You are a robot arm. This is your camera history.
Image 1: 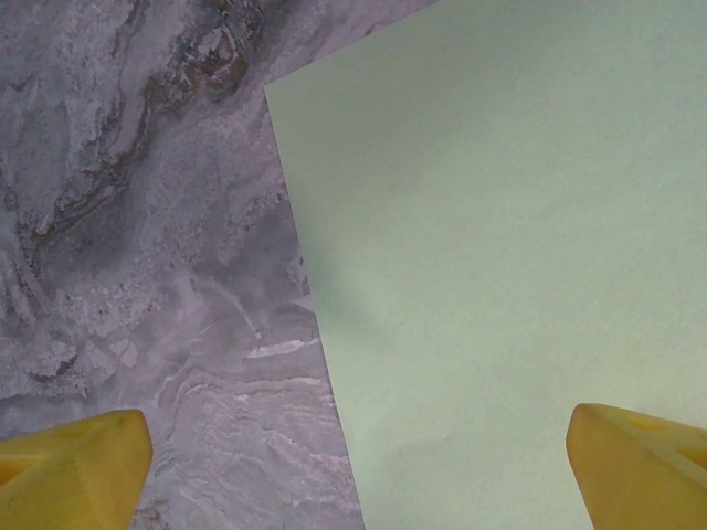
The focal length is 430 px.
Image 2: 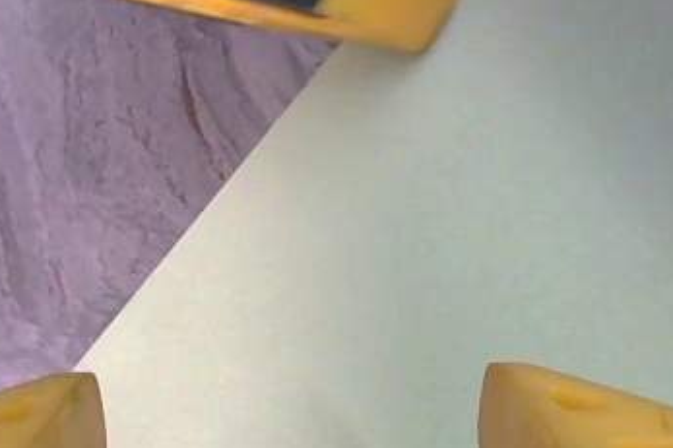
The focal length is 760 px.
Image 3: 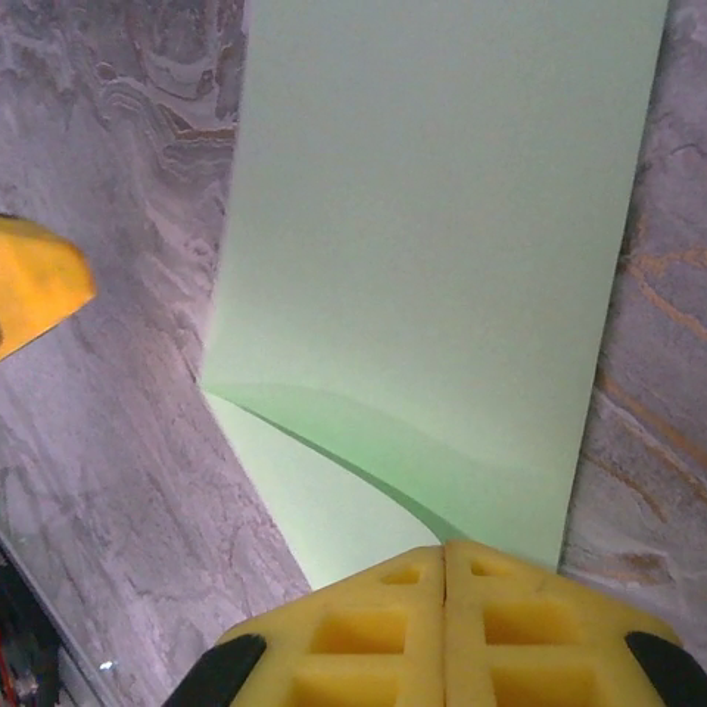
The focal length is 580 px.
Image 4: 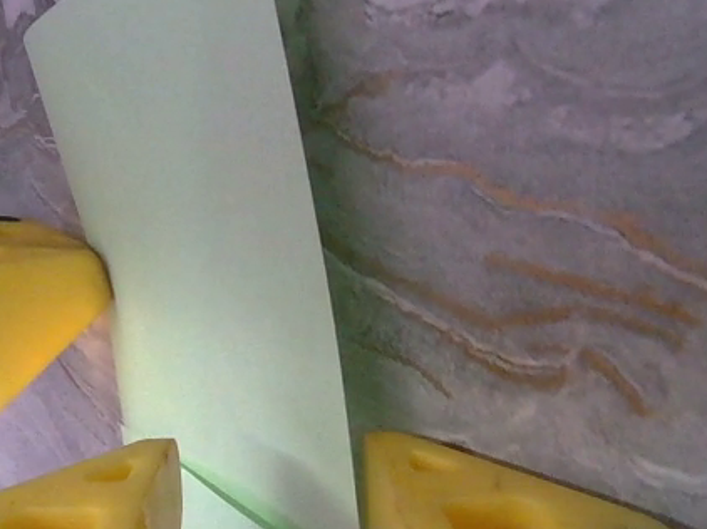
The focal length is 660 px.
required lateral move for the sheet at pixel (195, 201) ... left
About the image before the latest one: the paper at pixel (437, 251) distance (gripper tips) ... 6 cm
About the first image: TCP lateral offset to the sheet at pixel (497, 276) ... 4 cm to the right
